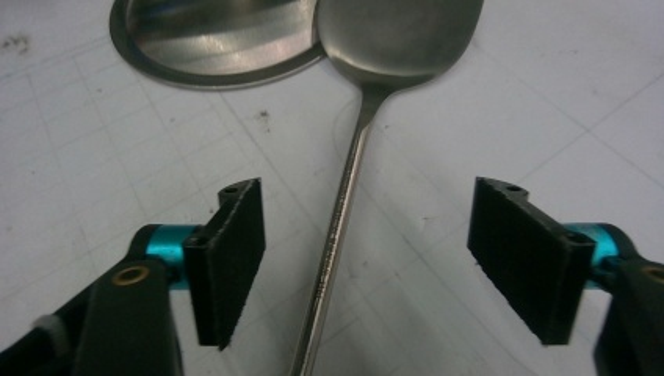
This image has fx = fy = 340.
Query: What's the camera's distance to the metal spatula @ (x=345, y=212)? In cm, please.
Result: Around 14 cm.
